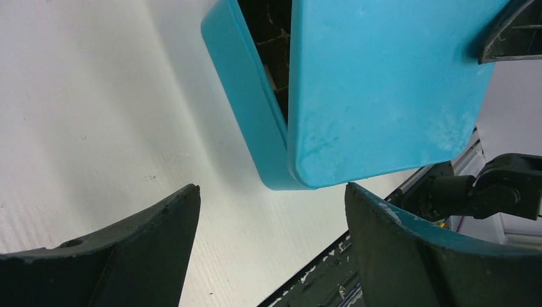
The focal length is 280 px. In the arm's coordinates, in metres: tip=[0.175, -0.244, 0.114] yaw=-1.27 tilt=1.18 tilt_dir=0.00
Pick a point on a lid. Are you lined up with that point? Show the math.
Lid: at (390, 79)
Spot straight below the gripper: (199, 197)
Error right in the image ≈ 0.085 m
Error up in the image ≈ 0.078 m
Image right, in the arm's axes = (cos(yaw), sin(yaw)) = (cos(-1.27), sin(-1.27)) = (0.296, -0.955)
Image up, in the arm's axes = (-sin(yaw), cos(yaw)) = (0.955, 0.296)
Move = error right · image right + error up · image up = 0.085 · (0.296, -0.955) + 0.078 · (0.955, 0.296) = (0.100, -0.058) m
New position = tip + move = (0.175, -0.244) + (0.100, -0.058) = (0.275, -0.302) m
Distance to move = √(0.100² + (-0.058)²) = 0.116 m
Lined up (within 0.02 m)? 0.116 ≥ 0.02, so no
